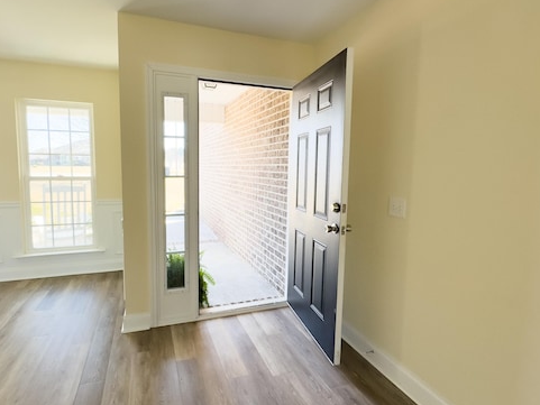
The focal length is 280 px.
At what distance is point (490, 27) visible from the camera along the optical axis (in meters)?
1.35

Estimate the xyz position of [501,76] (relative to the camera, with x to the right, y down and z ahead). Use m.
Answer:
(0.99, -0.55, 1.32)

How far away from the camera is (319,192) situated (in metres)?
2.06

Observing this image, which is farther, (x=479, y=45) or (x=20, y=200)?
(x=20, y=200)

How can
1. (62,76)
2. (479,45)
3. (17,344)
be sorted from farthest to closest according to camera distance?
(62,76) → (17,344) → (479,45)

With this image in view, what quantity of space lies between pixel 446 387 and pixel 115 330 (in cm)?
222

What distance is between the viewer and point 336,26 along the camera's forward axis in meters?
2.24

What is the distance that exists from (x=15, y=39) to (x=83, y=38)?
25.1 inches

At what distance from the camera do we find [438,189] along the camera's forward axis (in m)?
1.60

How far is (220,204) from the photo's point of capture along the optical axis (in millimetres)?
5482

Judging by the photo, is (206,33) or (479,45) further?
(206,33)

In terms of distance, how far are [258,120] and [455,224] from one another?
260 cm

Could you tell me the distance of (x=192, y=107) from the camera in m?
2.17

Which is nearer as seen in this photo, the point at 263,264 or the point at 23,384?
the point at 23,384

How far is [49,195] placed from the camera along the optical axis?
310 centimetres

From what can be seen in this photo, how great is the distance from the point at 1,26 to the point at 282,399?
11.3 ft

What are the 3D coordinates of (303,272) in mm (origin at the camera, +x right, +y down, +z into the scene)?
(252, 554, 2335)

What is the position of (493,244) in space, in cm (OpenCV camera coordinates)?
(99, 18, 139)

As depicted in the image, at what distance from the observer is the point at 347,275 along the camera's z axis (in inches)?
90.2

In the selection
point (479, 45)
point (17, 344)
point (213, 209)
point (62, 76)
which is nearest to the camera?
point (479, 45)

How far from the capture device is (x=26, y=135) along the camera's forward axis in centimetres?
292

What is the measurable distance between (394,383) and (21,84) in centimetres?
435

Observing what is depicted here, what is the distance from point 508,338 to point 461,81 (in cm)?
119
